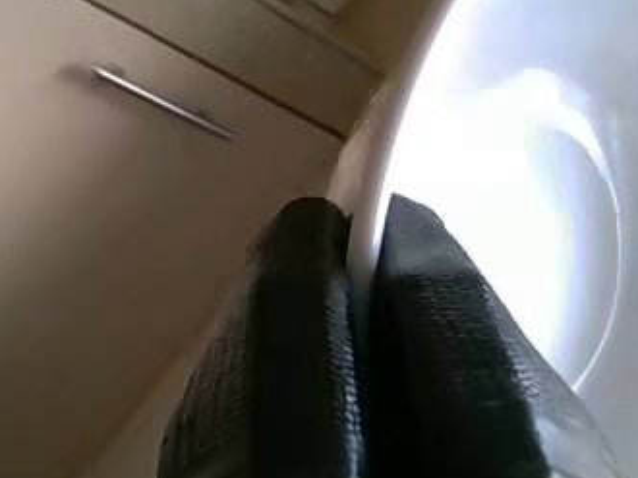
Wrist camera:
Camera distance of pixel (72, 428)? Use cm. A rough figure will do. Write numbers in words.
Ninety-three centimetres.

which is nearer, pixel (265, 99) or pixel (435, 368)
Pixel (435, 368).

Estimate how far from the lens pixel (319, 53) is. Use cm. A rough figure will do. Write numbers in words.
Seventy-three centimetres.

